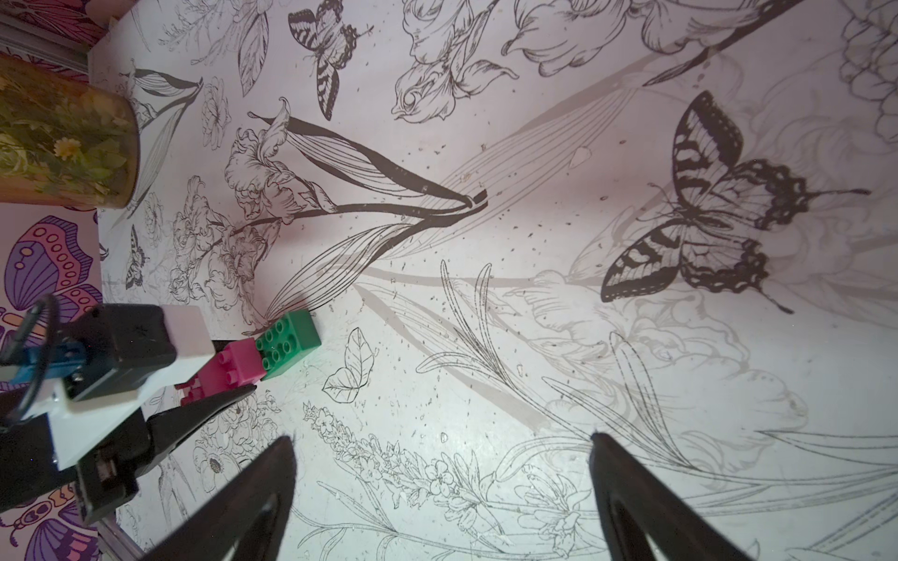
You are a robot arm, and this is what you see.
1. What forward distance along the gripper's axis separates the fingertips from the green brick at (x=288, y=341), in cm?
13.4
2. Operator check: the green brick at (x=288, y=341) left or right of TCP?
left
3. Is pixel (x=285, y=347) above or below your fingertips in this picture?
above
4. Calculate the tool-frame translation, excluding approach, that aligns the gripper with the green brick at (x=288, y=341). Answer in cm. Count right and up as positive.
-12.1, -6.5
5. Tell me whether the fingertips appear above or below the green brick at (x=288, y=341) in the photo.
below
